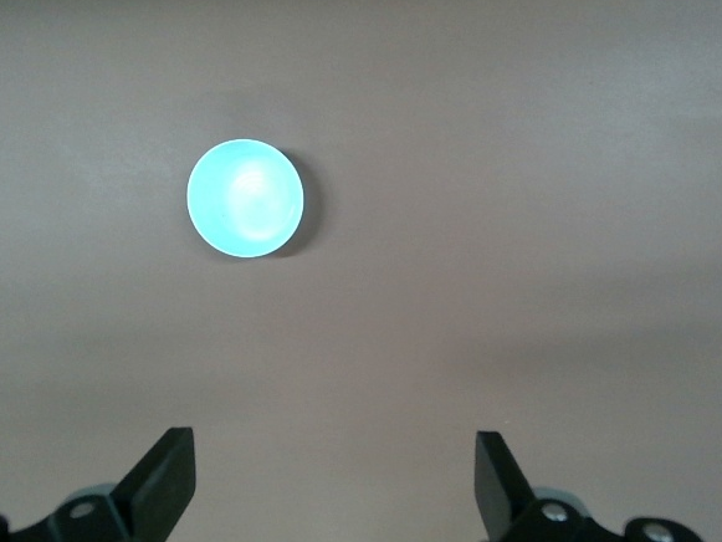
- the depth at pixel (343, 18)? (in m) Use a full sentence.
- The distance from the camera to pixel (343, 18) is 0.502m.
- The light blue bowl at pixel (244, 199) closer than 0.84m to the lens? Write 1 for yes and 0 for no.
- 1
- Depth comparison between pixel (224, 515) and pixel (614, 45): which is farther? Use a full sentence.
- As for pixel (224, 515) and pixel (614, 45), the farther away is pixel (224, 515).
- What's the camera's distance to pixel (0, 444)? (in m) Use a full sentence.
- The photo places pixel (0, 444) at a depth of 0.594m.
- What distance is pixel (498, 158) from the camera at? (in m) Use a full sentence.
- In camera coordinates, pixel (498, 158) has a depth of 0.513m.
